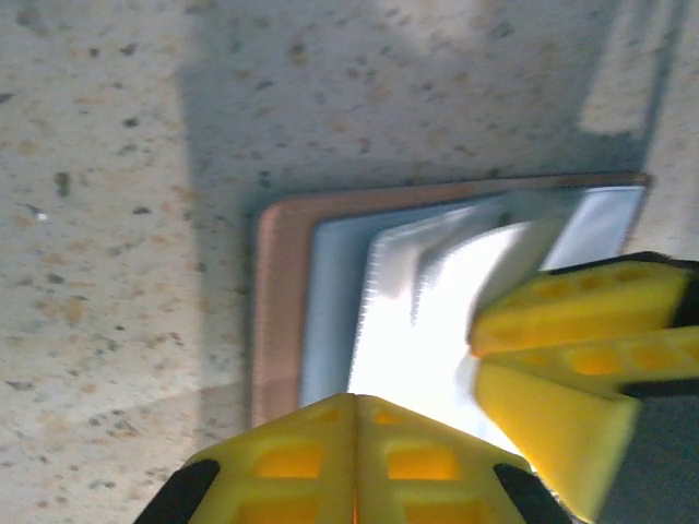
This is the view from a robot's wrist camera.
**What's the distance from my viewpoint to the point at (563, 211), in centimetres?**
I'd say 14.1 centimetres.

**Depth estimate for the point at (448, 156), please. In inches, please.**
It's roughly 4.3 inches from the lens.

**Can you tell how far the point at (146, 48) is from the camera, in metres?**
Roughly 0.068 metres.

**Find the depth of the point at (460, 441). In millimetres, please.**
69 millimetres.

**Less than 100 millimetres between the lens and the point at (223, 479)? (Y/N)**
Y

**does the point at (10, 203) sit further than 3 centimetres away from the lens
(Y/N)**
Y

